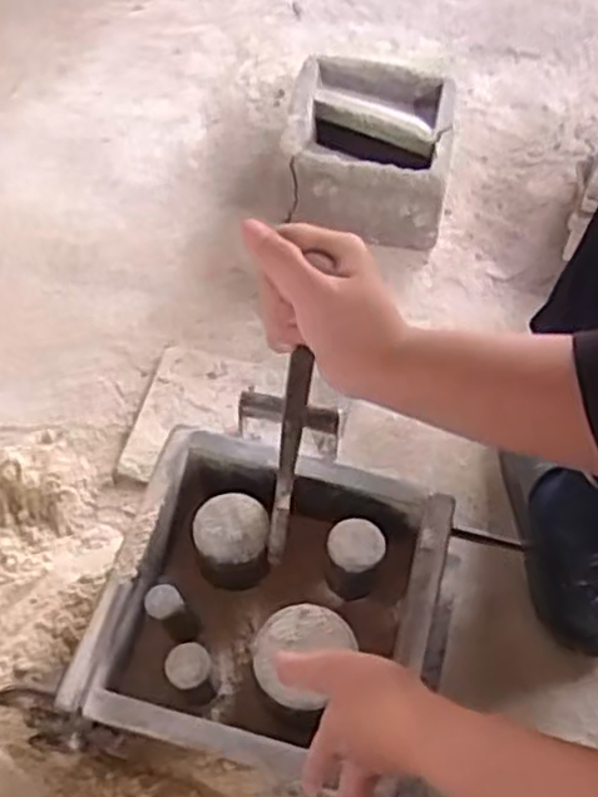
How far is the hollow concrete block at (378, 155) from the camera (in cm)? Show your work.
Edge pixels: (368, 59), (368, 243)
Real span ~ 22.3 cm
Span in pixels = 243 - 59 = 184 px
Focal length ~ 810 px
Depth = focal length * real span / span in pixels = 810 * 22.3 / 184 = 98.2 cm
